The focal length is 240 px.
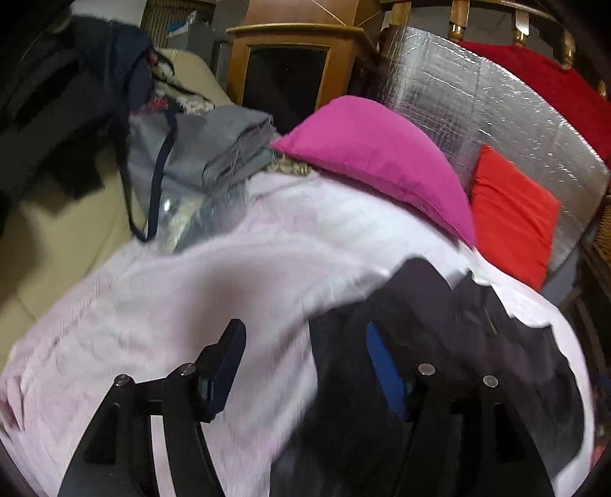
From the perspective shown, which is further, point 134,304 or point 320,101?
point 320,101

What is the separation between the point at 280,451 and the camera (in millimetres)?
150

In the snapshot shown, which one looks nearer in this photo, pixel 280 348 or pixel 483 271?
pixel 280 348

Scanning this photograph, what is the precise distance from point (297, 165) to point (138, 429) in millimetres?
384

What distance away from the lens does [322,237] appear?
369 mm

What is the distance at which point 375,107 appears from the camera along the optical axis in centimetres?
36.0

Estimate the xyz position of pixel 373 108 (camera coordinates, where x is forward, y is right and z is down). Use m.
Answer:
(0.353, 0.128, -0.284)

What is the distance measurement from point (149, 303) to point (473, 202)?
29.83 inches

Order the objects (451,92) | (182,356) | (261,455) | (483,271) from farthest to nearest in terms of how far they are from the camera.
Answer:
(451,92) > (483,271) > (182,356) > (261,455)

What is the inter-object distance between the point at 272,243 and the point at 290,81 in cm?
51.2

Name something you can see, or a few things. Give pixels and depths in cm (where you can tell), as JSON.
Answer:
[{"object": "red cushion", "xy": [512, 214]}, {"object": "dark jacket", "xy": [439, 306]}, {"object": "silver quilted sheet", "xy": [477, 110], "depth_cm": 45.3}, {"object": "white bedspread", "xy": [229, 275], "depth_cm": 29.5}, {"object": "pink pillow", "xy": [374, 152], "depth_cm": 30.1}]

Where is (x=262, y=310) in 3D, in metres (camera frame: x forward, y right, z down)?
(0.261, -0.048, 0.055)

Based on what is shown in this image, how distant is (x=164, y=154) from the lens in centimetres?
26.9

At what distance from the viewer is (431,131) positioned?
1.906 feet

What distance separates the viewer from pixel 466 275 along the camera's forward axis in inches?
12.15

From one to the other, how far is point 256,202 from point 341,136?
0.178m

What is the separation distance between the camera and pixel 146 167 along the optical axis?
25.9 centimetres

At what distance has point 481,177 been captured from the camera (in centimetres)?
51.4
